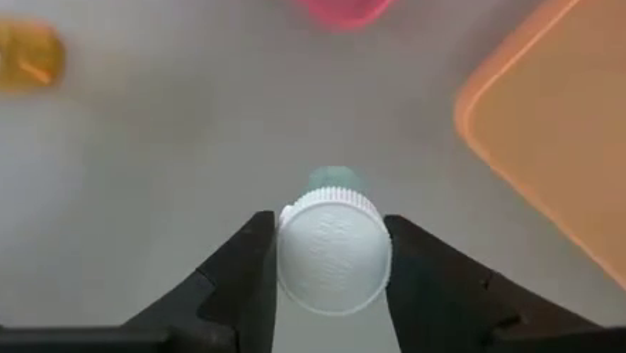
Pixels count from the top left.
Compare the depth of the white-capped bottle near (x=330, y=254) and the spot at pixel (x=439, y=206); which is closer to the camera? The white-capped bottle near (x=330, y=254)
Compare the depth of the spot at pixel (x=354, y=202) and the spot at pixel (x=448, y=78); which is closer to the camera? The spot at pixel (x=354, y=202)
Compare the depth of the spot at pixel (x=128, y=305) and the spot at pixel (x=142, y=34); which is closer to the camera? The spot at pixel (x=142, y=34)
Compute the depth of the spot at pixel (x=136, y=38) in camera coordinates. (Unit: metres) 0.260 m
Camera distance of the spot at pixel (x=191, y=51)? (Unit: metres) 0.260 m
